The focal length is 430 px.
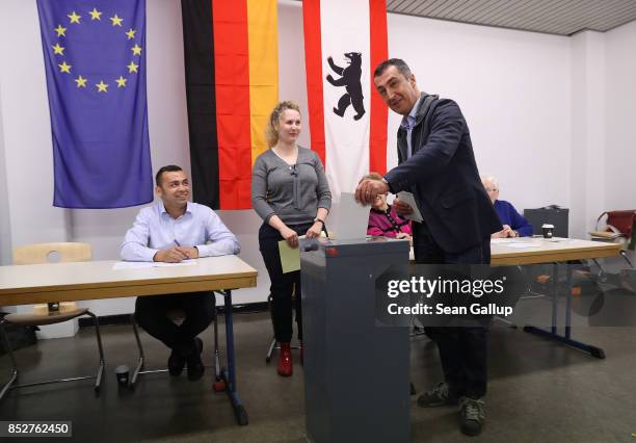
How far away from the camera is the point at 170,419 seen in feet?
6.45

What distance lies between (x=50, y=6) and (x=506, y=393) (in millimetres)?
3651

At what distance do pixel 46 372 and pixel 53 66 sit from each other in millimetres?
1990

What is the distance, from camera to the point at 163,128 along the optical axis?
353 centimetres

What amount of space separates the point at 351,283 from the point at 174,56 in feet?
9.55

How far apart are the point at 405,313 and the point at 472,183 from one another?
616 millimetres

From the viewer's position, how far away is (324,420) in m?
1.47

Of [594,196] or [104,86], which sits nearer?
[104,86]

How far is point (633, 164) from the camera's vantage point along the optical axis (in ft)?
15.3

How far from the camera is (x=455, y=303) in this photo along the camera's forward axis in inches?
69.7

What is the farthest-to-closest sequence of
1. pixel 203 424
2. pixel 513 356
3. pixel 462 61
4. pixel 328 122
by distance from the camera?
pixel 462 61 > pixel 328 122 > pixel 513 356 > pixel 203 424

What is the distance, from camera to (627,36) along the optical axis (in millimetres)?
4625

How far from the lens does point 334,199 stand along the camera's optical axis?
3750 millimetres

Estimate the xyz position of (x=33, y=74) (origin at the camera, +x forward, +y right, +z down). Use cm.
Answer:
(311, -206, -107)

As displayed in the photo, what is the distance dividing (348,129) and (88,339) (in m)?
2.58

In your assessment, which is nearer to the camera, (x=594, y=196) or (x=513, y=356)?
(x=513, y=356)

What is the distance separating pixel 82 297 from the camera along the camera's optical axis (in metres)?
1.58

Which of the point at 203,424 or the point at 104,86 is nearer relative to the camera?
the point at 203,424

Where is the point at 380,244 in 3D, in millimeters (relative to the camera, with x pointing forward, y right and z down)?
(1419, 208, 77)

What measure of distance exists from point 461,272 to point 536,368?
3.90ft

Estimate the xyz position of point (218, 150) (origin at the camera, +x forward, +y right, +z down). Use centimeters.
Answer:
(329, -76, -54)

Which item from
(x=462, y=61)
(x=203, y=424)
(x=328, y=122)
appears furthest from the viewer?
(x=462, y=61)

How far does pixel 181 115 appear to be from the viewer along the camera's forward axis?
11.7 feet
